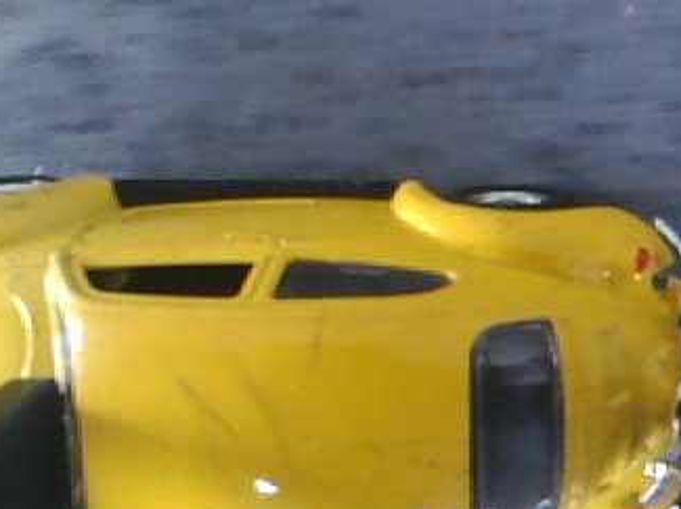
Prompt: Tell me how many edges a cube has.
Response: A cube has 12 edges.

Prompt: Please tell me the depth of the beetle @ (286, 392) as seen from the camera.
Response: 10.3 centimeters

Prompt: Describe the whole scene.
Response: A glossy yellow car, which looks like a toy or model, is seen from above and fills the lower part of the photo. It has dark windows, rounded fenders and a small red light at the right end. Behind it is a blurry, mottled grey surface.

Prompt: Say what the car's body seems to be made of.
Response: It seems to be made of glossy painted metal or hard plastic.

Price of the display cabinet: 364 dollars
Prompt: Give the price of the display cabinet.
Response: 364 dollars

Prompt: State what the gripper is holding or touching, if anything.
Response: No gripper is visible in the photo, so nothing can be seen being held or touched.

